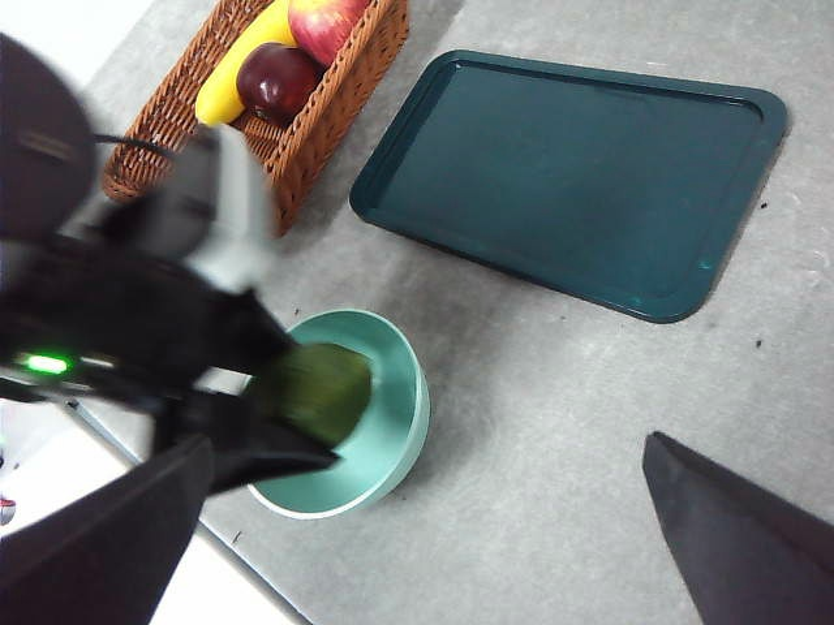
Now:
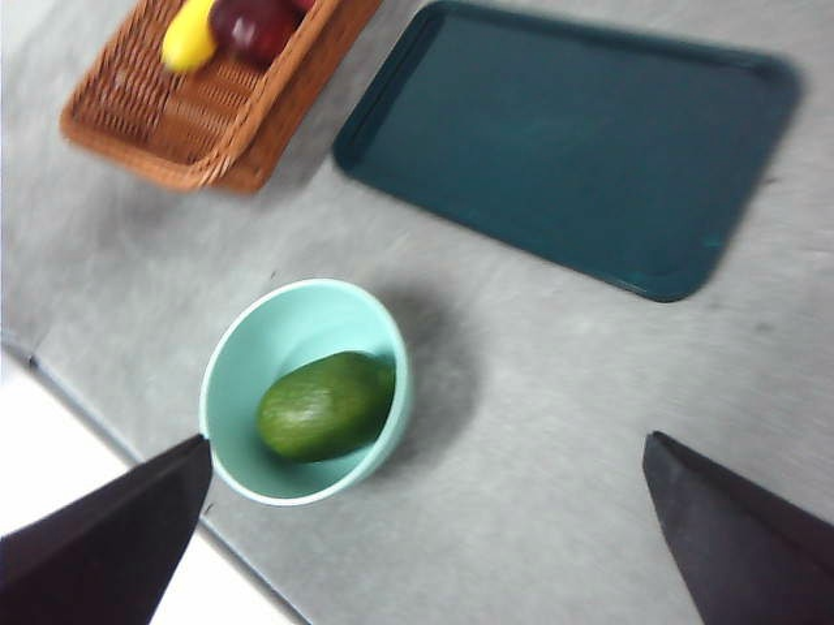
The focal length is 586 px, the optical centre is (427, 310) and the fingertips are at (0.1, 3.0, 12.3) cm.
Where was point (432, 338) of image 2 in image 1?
[445, 366]
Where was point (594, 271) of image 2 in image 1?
[596, 297]
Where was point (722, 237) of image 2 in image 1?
[717, 261]
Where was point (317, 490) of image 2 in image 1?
[337, 506]
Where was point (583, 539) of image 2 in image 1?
[593, 552]
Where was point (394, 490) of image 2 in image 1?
[412, 512]
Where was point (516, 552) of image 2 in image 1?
[529, 567]
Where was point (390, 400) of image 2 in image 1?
[408, 422]
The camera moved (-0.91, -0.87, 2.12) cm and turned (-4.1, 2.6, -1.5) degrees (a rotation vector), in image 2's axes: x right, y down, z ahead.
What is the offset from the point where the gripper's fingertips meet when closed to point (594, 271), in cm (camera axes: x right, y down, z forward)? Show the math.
In image 1: (596, 297)
Lens distortion: small
With the camera's turn undone = (596, 297) rotated by (4.1, -2.6, 1.5) degrees = (569, 259)
Disparity in x = 569 − 594 = -25 px
Pixels from centre = 569 − 427 = 142 px
Depth = (focal length × move right − pixels from centre × move ahead) / disparity = (586 × (-0.91) − 142 × 2.12) / (-25) = (-533.26 − 301.04) / (-25) = -834.3 / (-25) = 33.4 cm
Right of the camera = (x − centre x) × depth / focal length = (594 − 427) × 33.4 / 586 = 9.5 cm
Down from the camera = (y − centre y) × depth / focal length = (271 − 310) × 33.4 / 586 = -2.2 cm
From the fingertips = (right, down, depth) − fingertips = (9.5, -2.2, 33.4) − (0.1, 3.0, 12.3) = (9.4, -5.2, 21.1) cm
Would closing now pinch that exact spot? no
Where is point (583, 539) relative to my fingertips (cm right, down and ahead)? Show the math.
In image 1: (593, 552)
Lens distortion: small
With the camera's turn undone = (593, 552) rotated by (4.1, -2.6, 1.5) degrees = (555, 506)
Disparity in y = 506 − 539 = -33 px
Pixels from centre = 506 − 310 = 196 px
Depth = (focal length × move down − pixels from centre × move ahead) / disparity = (586 × (-0.87) − 196 × 2.12) / (-33) = (-509.82 − 415.52) / (-33) = -925.34 / (-33) = 28.0 cm
Right of the camera = (x − centre x) × depth / focal length = (583 − 427) × 28.0 / 586 = 7.5 cm
Down from the camera = (y − centre y) × depth / focal length = (539 − 310) × 28.0 / 586 = 10.9 cm
From the fingertips = (right, down, depth) − fingertips = (7.5, 10.9, 28.0) − (0.1, 3.0, 12.3) = (7.4, 7.9, 15.7) cm
Would closing now pinch that exact spot? no
